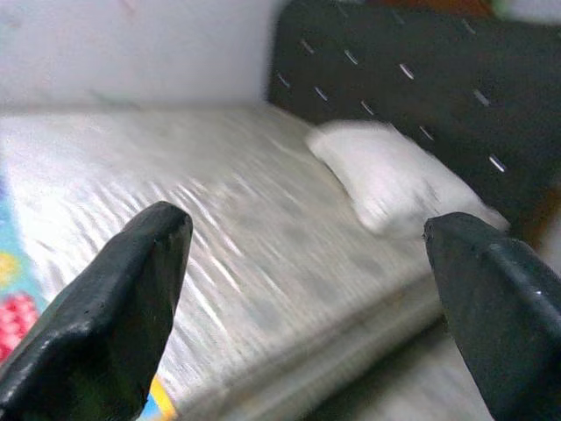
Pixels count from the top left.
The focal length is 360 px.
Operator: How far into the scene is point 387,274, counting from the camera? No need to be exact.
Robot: about 781 mm
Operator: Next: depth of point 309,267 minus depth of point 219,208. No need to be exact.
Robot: about -131 mm
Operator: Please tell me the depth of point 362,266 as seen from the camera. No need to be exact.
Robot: about 783 mm
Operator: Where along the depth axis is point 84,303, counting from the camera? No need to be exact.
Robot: about 59 mm
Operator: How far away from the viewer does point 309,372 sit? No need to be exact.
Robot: about 683 mm
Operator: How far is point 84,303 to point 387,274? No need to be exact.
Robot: about 780 mm
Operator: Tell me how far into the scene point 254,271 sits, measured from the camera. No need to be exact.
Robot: about 709 mm
